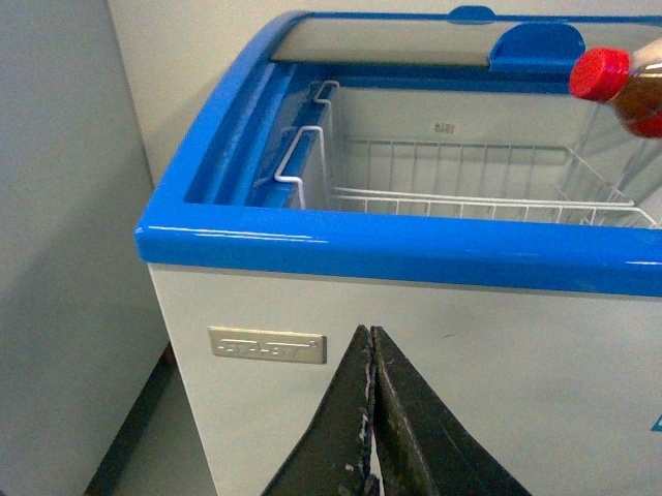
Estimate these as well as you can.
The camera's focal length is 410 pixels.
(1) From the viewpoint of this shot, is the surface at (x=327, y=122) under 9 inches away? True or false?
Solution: False
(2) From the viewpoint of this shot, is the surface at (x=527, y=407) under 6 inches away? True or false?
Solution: False
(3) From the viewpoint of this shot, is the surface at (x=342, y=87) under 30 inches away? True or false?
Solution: True
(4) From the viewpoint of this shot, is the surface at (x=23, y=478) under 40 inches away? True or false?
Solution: True
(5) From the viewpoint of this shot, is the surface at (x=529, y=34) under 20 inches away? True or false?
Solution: True
